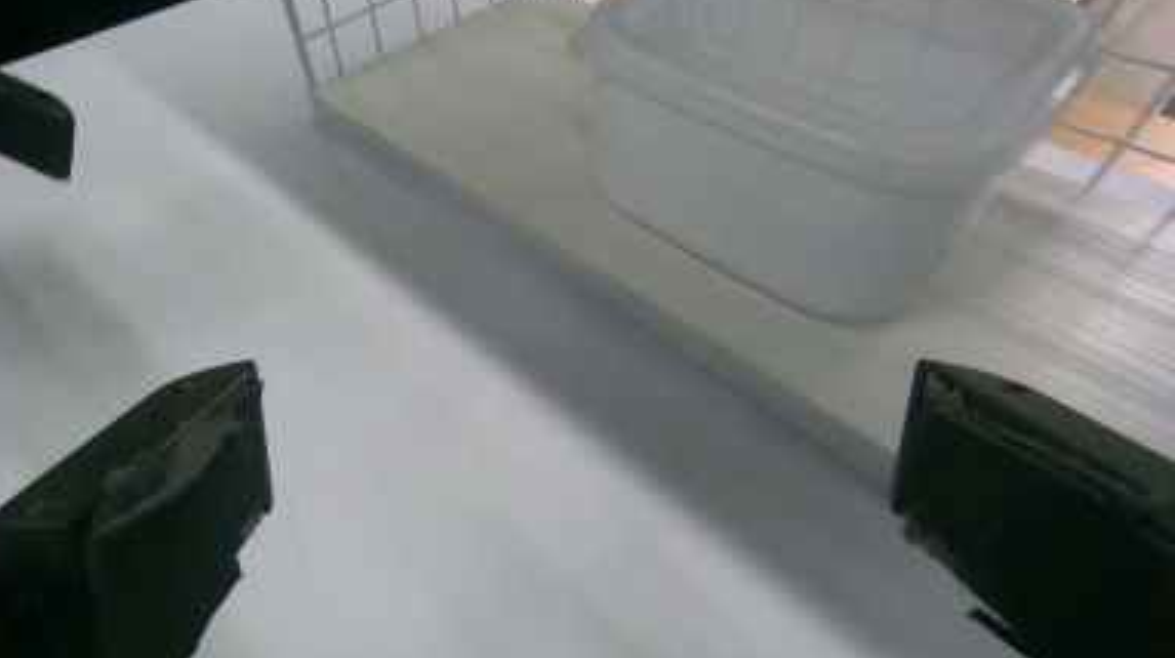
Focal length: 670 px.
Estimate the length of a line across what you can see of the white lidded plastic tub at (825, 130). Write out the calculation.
Physical size ≈ 11.8 cm
Opposite edges: (595, 149), (1022, 149)
Apparent size = 1022 - 595 = 427 px
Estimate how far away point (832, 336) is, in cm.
20.2
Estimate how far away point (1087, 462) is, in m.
0.067
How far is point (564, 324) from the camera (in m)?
0.229
